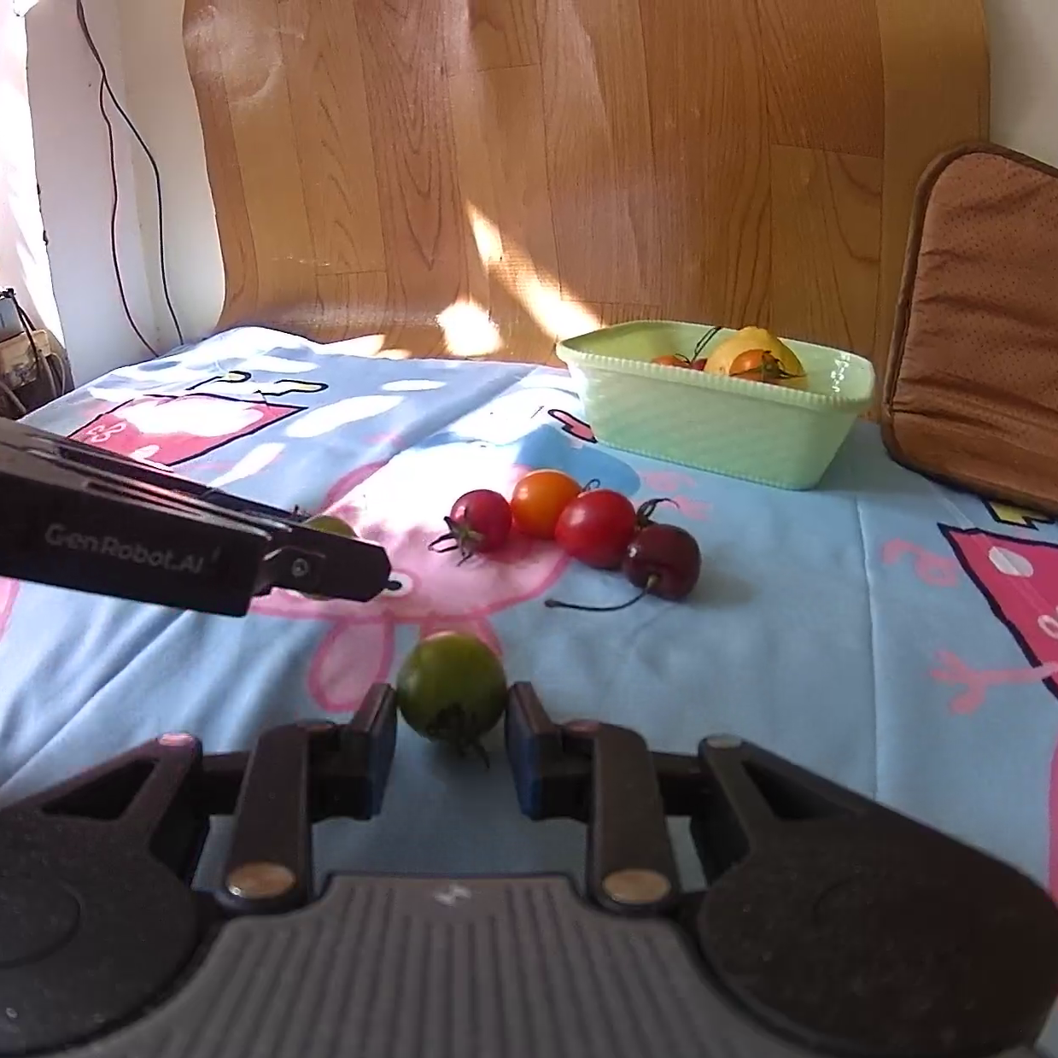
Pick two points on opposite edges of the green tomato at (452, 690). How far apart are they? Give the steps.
Physical size ≈ 2.5 cm
Opposite edges: (428, 739), (478, 638)
Size in the image = √((478 − 428)² + (739 − 638)²) = 113 px
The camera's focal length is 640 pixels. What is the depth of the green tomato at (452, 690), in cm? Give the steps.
Distance from the camera = focal length × physical size ÷ size in the image = 640 × 2.5 ÷ 113 = 14.2 cm
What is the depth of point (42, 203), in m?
0.554
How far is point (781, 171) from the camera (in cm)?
35.4
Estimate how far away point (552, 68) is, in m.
0.389
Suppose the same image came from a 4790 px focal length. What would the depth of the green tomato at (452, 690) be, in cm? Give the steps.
Distance from the camera = focal length × physical size ÷ size in the image = 4790 × 2.5 ÷ 113 = 106.0 cm
